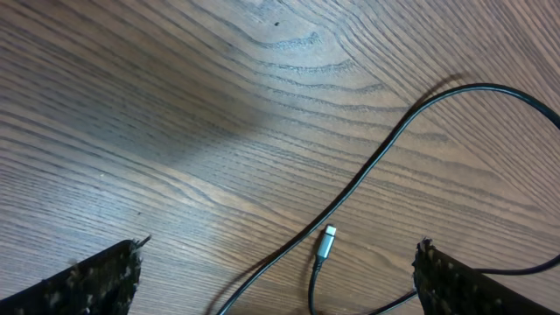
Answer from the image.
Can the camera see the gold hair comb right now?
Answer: nope
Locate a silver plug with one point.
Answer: column 326, row 243
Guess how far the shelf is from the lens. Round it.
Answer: This photo doesn't show any shelf.
